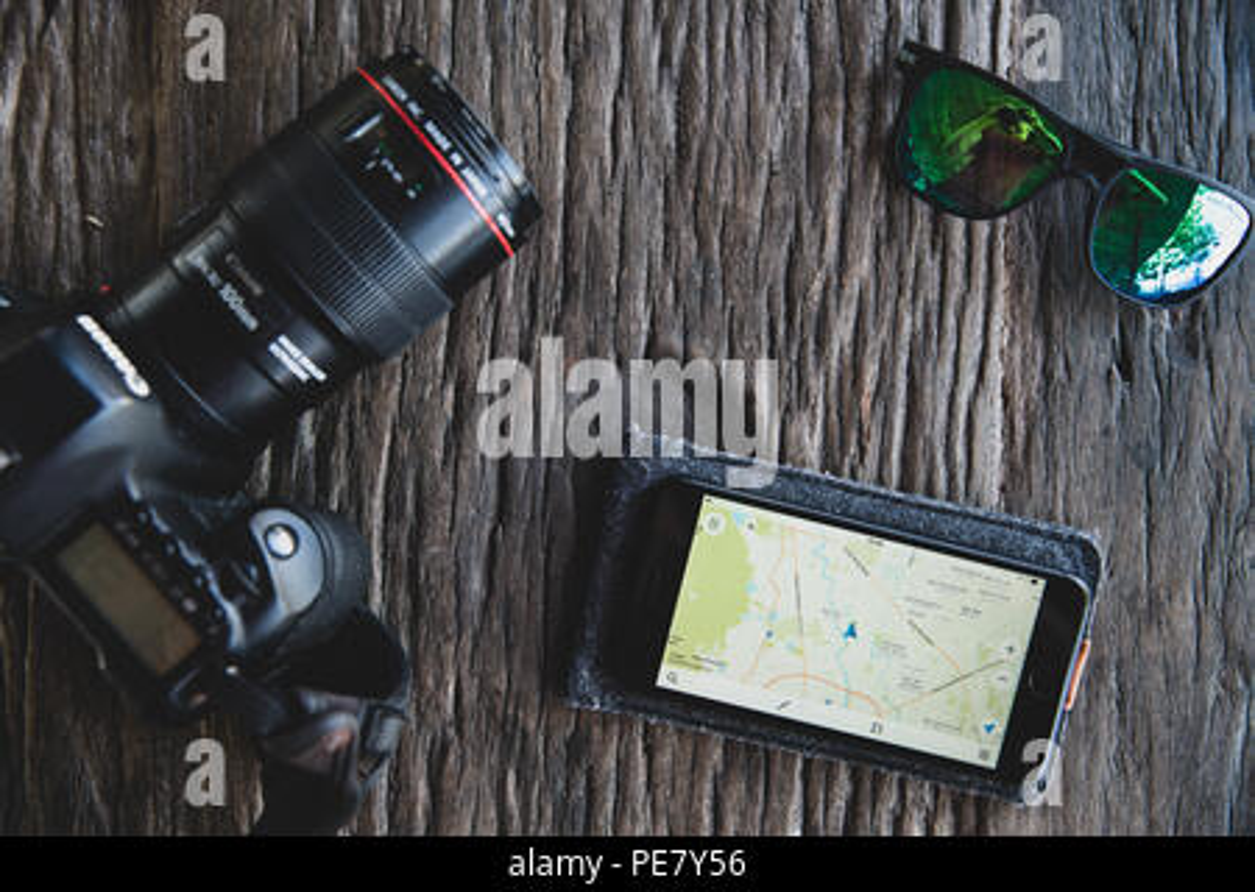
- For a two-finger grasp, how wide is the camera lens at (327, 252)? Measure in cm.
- 6.7 cm.
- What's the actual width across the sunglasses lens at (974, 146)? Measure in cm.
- 5.1 cm.
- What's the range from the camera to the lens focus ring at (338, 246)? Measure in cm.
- 41.7 cm.
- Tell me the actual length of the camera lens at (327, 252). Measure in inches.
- 4.5 in.
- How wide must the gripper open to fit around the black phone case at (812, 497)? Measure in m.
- 0.093 m.
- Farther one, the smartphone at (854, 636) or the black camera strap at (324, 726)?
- The smartphone.
